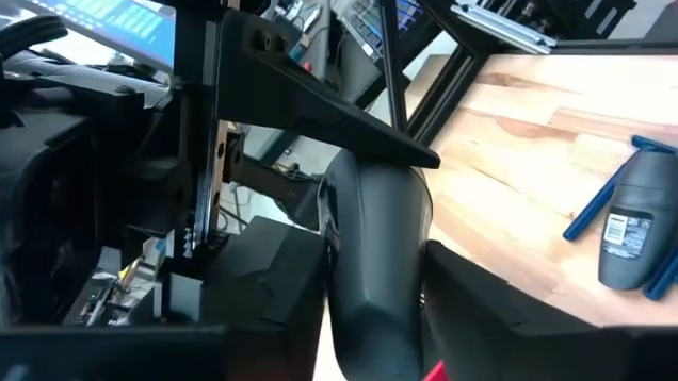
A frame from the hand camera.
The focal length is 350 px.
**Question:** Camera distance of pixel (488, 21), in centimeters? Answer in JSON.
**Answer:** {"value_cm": 49.1}

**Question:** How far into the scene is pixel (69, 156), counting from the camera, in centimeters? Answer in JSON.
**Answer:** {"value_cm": 9.4}

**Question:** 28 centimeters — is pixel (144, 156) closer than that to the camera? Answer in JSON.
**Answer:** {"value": true}

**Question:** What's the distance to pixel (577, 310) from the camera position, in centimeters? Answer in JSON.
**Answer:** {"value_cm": 29.9}

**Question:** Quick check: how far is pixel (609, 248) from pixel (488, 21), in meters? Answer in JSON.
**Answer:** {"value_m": 0.360}

